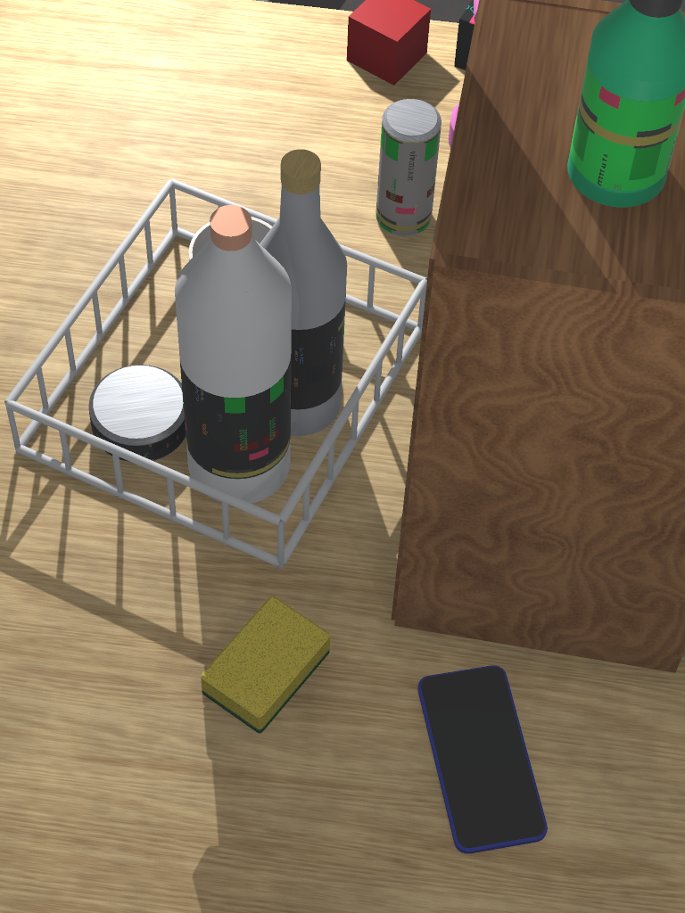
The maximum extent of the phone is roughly 0.15 meters.
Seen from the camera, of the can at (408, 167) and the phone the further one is the can.
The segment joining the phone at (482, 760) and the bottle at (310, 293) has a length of 0.39 meters.
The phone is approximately 0.07 meters in width.
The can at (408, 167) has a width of 0.05 meters.
